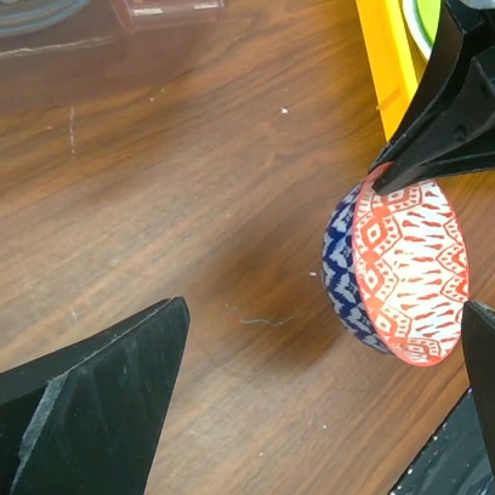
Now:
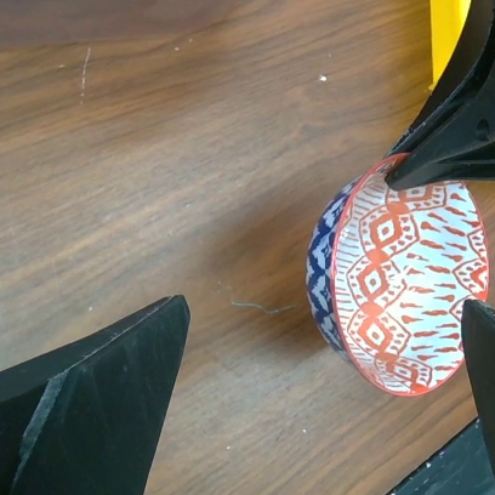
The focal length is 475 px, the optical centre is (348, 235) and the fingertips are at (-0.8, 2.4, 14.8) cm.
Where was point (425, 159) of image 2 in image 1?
[410, 164]
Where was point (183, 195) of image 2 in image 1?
[181, 231]
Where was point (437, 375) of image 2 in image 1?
[444, 346]
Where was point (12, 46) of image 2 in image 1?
[0, 115]
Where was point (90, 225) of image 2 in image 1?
[101, 269]
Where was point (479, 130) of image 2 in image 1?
[457, 133]
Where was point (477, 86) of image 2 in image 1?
[449, 99]
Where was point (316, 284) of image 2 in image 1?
[339, 282]
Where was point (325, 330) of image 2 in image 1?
[352, 321]
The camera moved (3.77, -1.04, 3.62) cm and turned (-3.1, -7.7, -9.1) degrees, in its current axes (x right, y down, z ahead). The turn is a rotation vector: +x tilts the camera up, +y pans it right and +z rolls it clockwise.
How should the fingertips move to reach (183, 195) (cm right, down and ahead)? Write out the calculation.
Match in image 1: (181, 231)
Lens distortion: small
Without the rotation = (181, 231) rotated by (3.1, 7.7, 9.1) degrees = (254, 185)
Parallax in x = 254 - 183 = 71 px
Pixels from centre = 254 - 348 = -94 px
Depth = (focal length * move right - pixels from centre * move ahead) / parallax = (475 * 3.77 - (-94) * 3.62) / 71 = (1790.75 - (-340.28)) / 71 = 2131.03 / 71 = 30.0 cm
Right of the camera = (x - centre x) * depth / focal length = (183 - 348) * 30.0 / 475 = -10.4 cm
Down from the camera = (y - centre y) * depth / focal length = (195 - 235) * 30.0 / 475 = -2.5 cm
From the fingertips = (right, down, depth) - fingertips = (-10.4, -2.5, 30.0) - (-0.8, 2.4, 14.8) = (-9.6, -4.9, 15.2) cm
Between the fingers? no
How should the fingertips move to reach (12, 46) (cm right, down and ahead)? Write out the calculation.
Match in image 1: (0, 115)
Lens distortion: small
Without the rotation = (0, 115) rotated by (3.1, 7.7, 9.1) degrees = (108, 53)
Parallax in x = 108 - 12 = 96 px
Pixels from centre = 108 - 348 = -240 px
Depth = (focal length * move right - pixels from centre * move ahead) / parallax = (475 * 3.77 - (-240) * 3.62) / 96 = (1790.75 - (-868.8)) / 96 = 2659.55 / 96 = 27.7 cm
Right of the camera ~ -19.9 cm
Down from the camera ~ -11.2 cm
From the fingertips = (right, down, depth) - fingertips = (-19.9, -11.2, 27.7) - (-0.8, 2.4, 14.8) = (-19.1, -13.6, 12.9) cm
Between the fingers? no
